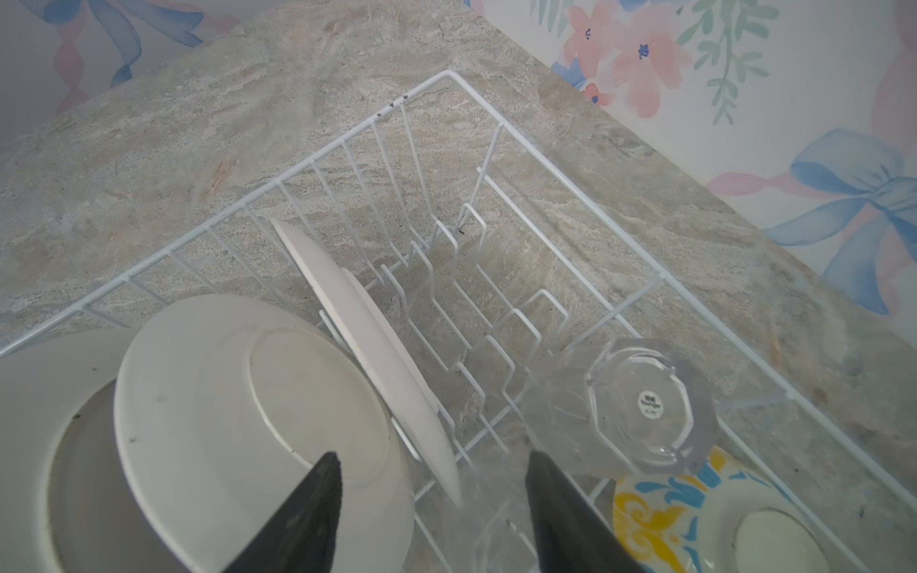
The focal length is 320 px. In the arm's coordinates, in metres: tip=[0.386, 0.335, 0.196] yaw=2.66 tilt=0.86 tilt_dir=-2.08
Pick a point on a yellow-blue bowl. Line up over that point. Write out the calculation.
Yellow-blue bowl: at (695, 506)
Where the gripper would land: (427, 460)
Offset right in the image ≈ 0.160 m
Offset up in the image ≈ -0.029 m
Image right, in the arm's axes = (cos(yaw), sin(yaw)) = (cos(2.66), sin(2.66)) = (-0.886, 0.463)
Image up, in the arm's axes = (-sin(yaw), cos(yaw)) = (-0.463, -0.886)
Move = offset right × image right + offset up × image up = 0.160 × (-0.886, 0.463) + (-0.029) × (-0.463, -0.886) = (-0.128, 0.100) m
New position = tip + move = (0.386, 0.335) + (-0.128, 0.100) = (0.258, 0.435) m
Distance to move = √((-0.128)² + 0.100²) = 0.162 m
Already lined up (within 0.02 m)? 0.162 ≥ 0.02, so no
